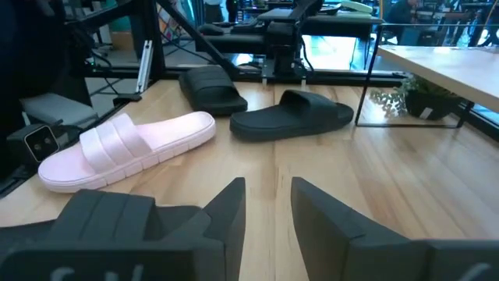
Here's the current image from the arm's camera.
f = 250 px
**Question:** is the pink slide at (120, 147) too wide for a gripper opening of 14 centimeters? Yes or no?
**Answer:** no

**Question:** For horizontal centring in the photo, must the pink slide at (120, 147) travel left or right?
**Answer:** right

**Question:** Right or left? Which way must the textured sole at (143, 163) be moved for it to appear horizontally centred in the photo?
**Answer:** right

